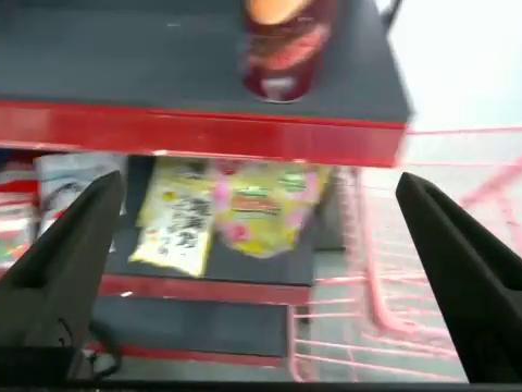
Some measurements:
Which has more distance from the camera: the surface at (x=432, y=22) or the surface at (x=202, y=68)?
surface at (x=432, y=22)
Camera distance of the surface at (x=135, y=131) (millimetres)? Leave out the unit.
289
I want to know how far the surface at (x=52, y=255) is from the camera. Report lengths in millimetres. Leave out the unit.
83
